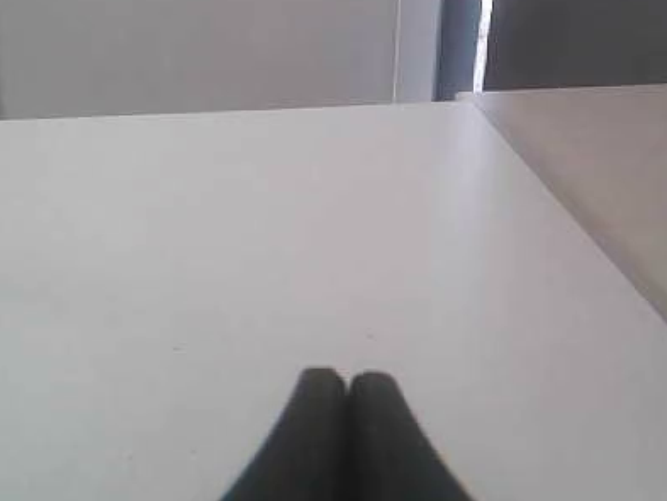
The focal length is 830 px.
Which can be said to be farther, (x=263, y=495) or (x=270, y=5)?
(x=270, y=5)

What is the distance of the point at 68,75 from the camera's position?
0.89m

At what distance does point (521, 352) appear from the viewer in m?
0.43

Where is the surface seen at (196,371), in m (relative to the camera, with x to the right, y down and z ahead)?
(-0.070, 0.061, 0.429)

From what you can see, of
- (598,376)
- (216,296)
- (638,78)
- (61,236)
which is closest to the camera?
(598,376)

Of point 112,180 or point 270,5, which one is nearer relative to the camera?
point 112,180

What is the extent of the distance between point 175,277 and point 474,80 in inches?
22.17

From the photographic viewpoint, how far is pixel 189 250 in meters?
0.53

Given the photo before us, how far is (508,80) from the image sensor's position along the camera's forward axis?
967mm

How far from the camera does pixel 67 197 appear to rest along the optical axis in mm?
592

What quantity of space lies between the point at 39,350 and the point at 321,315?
0.15 meters

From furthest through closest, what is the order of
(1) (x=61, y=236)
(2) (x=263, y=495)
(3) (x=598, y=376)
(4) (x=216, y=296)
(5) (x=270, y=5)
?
(5) (x=270, y=5) → (1) (x=61, y=236) → (4) (x=216, y=296) → (3) (x=598, y=376) → (2) (x=263, y=495)

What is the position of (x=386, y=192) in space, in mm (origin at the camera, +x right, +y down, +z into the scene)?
(37, -41, 590)

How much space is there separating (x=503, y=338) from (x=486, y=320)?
1.7cm

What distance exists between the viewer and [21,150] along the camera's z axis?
661 millimetres

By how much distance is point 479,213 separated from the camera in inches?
22.14

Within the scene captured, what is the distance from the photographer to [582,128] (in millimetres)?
710

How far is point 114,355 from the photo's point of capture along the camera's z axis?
0.44m

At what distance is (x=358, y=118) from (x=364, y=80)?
23.7cm

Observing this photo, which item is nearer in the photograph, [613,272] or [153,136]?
[613,272]

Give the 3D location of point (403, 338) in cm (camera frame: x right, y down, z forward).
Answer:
(3.7, 4.7, 44.6)

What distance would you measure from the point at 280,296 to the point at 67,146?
28.0 cm

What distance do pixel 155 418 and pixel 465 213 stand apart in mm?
259
